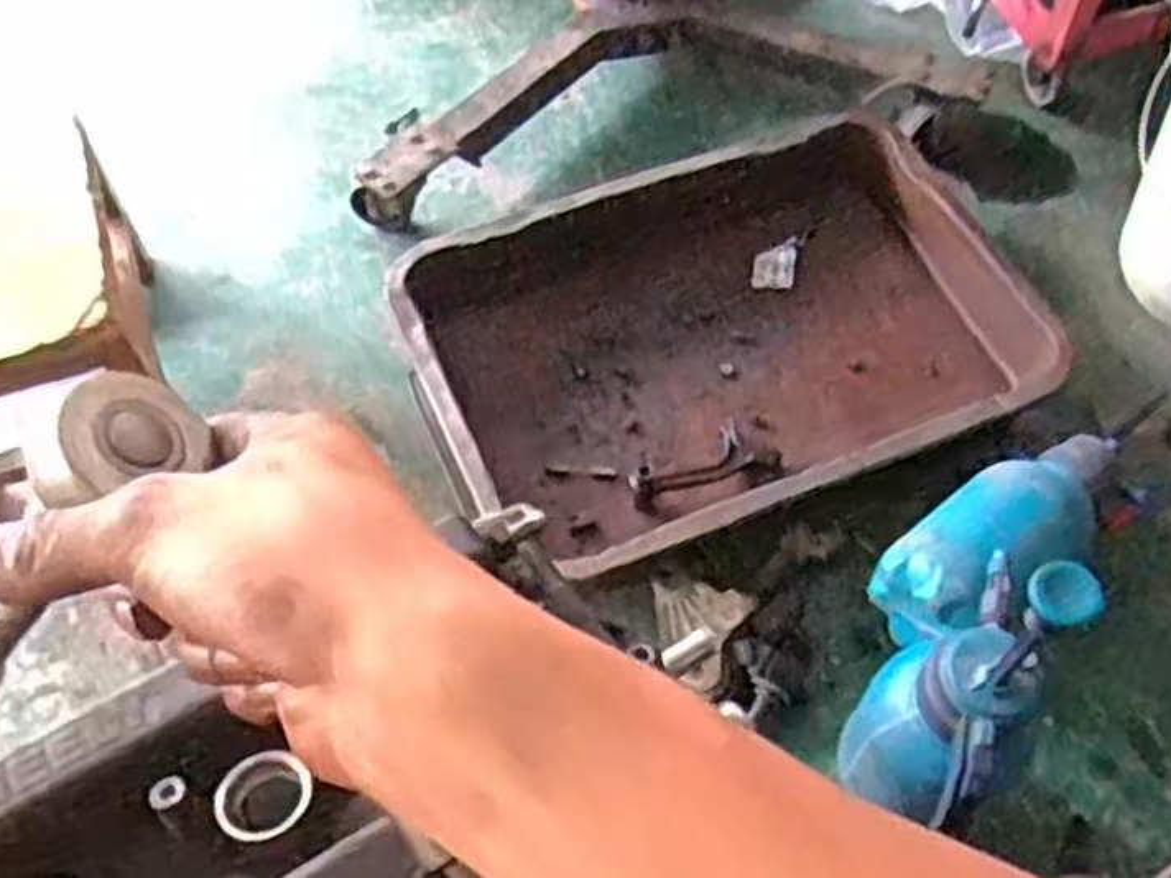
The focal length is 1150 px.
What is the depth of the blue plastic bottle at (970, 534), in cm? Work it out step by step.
Opposite edges: (867, 593), (1116, 451)
True span ≈ 28.6 cm
Span in pixels = sqrt((1116 - 867)^2 + (593 - 451)^2) = 287 px
Depth = focal length * true span / span in pixels = 1150 * 28.6 / 287 = 114.6 cm
